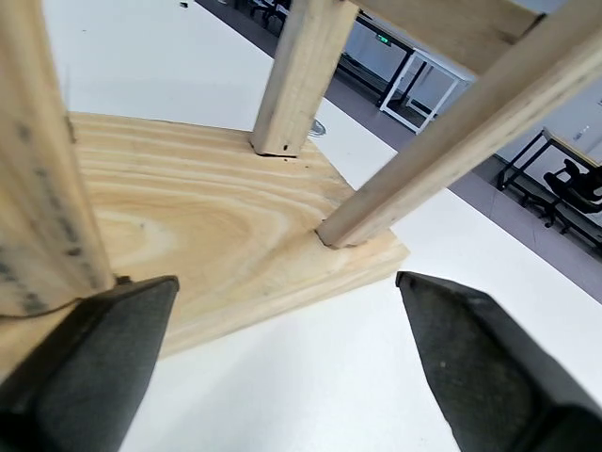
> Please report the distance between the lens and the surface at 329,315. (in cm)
approx. 17.4 centimeters
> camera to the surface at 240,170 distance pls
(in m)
approx. 0.194 meters
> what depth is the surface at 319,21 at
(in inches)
approx. 6.5 inches
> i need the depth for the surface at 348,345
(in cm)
approx. 16.5 centimeters
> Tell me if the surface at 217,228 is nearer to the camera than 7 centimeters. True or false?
false
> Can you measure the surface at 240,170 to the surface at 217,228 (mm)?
approx. 60 millimeters
